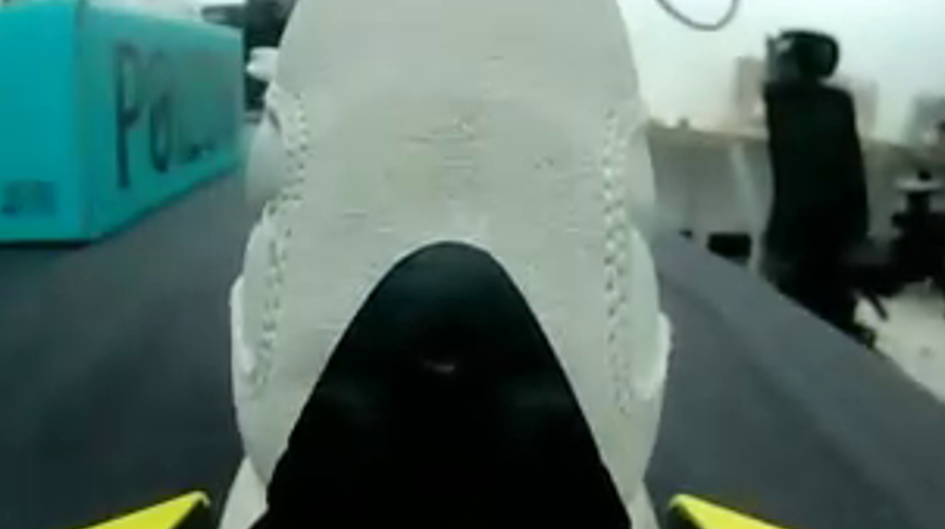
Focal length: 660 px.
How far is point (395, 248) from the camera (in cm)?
7.4
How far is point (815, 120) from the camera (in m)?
1.723
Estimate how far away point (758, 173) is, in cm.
312.5
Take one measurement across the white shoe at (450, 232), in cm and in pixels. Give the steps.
Actual size ≈ 5.0 cm
Edge pixels: (254, 227), (645, 238)
Apparent size = √((645 - 254)² + (238 - 227)²) = 391 px
